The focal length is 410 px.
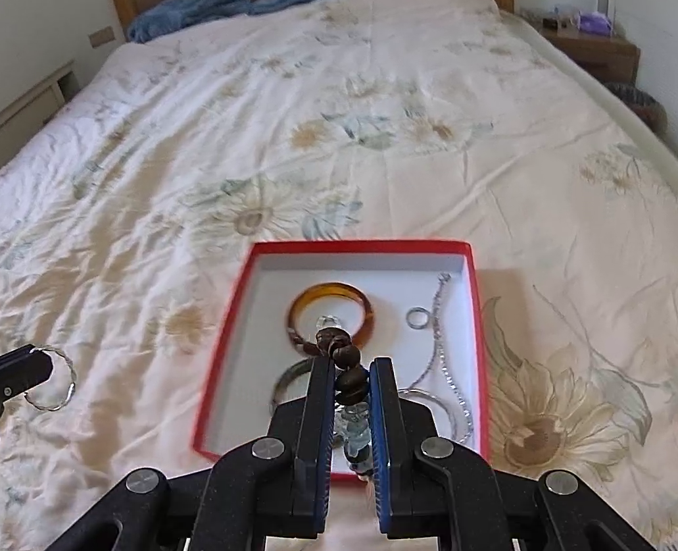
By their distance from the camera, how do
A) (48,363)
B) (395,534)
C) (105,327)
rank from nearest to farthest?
1. (395,534)
2. (48,363)
3. (105,327)

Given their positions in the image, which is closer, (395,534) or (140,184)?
(395,534)

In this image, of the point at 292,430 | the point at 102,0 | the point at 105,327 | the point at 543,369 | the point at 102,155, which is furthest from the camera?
the point at 102,0

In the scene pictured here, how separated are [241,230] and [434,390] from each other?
28.7 centimetres

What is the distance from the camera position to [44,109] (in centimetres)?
159.9

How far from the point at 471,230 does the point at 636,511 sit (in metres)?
0.307

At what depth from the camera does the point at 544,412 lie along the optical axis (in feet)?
0.875

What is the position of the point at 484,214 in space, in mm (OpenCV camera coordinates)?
(155, -65, 409)

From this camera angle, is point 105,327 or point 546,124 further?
point 546,124

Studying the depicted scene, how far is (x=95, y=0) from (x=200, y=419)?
7.390 ft

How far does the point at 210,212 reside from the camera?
0.496 m

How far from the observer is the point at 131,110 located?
0.894 m

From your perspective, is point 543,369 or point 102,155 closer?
point 543,369

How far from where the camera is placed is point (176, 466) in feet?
0.941

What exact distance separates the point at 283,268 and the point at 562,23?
1.782 meters

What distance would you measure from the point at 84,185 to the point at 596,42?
178.4 cm

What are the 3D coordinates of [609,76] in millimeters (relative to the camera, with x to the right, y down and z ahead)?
(1127, -825, 1265)

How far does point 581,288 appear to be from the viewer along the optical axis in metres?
0.323

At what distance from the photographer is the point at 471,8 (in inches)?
42.77

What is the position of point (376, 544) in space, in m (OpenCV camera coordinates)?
(0.024, 0.179, 0.228)

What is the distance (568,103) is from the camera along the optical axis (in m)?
0.575

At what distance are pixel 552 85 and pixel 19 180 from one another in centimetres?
127.5

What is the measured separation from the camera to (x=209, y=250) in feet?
1.464
